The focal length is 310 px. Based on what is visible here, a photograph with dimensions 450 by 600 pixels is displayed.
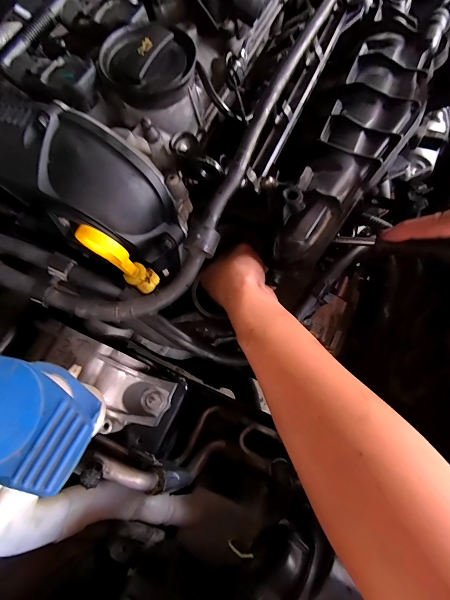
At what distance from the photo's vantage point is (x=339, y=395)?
19.1 cm

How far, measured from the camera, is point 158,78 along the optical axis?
272 mm

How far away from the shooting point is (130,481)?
11.83 inches

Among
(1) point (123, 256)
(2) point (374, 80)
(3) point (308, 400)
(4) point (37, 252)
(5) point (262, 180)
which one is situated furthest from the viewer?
(2) point (374, 80)

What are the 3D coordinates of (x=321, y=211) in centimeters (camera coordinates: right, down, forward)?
(8.6, -7.9, 27.4)

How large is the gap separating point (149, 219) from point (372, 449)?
0.233 metres

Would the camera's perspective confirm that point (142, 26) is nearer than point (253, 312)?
No

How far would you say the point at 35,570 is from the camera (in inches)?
11.17

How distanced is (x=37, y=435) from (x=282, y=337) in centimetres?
16.3

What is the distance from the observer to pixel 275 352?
0.219m

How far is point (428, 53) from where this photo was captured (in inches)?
12.33

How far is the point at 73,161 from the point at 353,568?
31.8cm

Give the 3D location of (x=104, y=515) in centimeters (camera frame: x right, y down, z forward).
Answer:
(-12.0, 21.5, 30.8)

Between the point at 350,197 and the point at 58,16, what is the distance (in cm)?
34.2

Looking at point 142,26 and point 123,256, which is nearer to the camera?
point 123,256

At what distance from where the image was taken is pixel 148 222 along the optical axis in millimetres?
271

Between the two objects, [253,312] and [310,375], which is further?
[253,312]

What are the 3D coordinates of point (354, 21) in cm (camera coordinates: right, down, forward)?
(14.5, -31.3, 34.7)

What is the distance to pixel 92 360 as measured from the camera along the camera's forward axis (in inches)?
10.92

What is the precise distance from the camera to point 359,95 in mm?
303

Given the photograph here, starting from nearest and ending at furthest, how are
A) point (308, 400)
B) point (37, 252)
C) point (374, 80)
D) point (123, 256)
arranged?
point (308, 400), point (123, 256), point (37, 252), point (374, 80)

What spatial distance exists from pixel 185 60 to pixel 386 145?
0.656 feet

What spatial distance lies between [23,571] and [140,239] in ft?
1.036
